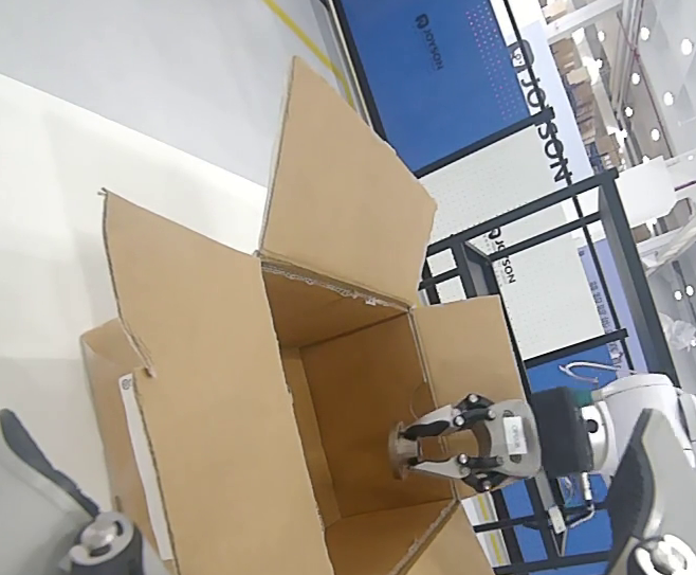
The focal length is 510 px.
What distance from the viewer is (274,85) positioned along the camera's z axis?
253.8cm

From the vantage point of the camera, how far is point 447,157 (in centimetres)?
330.3

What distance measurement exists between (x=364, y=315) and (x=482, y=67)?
10.253 ft

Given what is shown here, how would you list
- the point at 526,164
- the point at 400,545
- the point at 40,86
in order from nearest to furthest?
1. the point at 400,545
2. the point at 40,86
3. the point at 526,164

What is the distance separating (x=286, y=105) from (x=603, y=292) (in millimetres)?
2911

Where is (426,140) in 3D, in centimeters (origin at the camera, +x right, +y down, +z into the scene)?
(50.0, -91.1, 338.4)

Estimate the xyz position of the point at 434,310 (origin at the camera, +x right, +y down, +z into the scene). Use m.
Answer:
(0.101, 0.027, 0.596)

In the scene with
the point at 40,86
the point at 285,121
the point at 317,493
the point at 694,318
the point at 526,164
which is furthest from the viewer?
the point at 694,318

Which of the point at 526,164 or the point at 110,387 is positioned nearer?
the point at 110,387

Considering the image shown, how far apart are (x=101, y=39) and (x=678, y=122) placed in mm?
6457

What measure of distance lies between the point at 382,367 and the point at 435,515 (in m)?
0.178

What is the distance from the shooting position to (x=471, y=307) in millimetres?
609

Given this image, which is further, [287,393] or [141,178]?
[141,178]

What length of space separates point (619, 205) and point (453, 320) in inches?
25.47

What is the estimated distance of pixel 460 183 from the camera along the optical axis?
3.269m

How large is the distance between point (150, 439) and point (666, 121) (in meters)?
7.350

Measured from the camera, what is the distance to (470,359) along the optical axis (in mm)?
583

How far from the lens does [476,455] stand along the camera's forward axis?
46.4 cm

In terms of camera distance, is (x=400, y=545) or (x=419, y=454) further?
(x=419, y=454)

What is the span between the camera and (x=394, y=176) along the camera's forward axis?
479mm

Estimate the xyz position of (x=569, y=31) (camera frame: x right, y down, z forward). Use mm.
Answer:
(2416, -2778, 5862)

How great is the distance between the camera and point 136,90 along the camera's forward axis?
1.647 metres

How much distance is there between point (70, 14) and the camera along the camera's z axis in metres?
1.520
